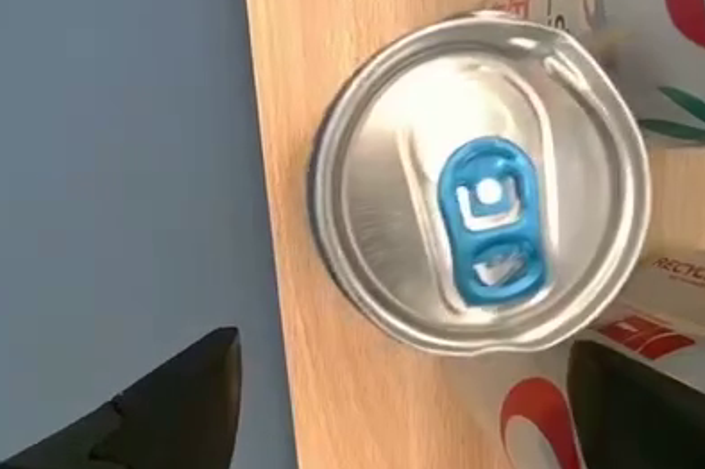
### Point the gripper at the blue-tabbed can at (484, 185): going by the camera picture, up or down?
up

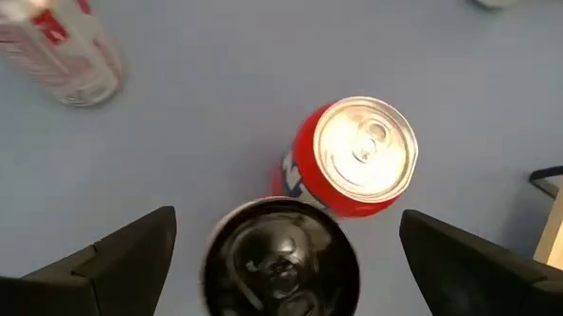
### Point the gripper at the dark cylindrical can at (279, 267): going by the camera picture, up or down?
down

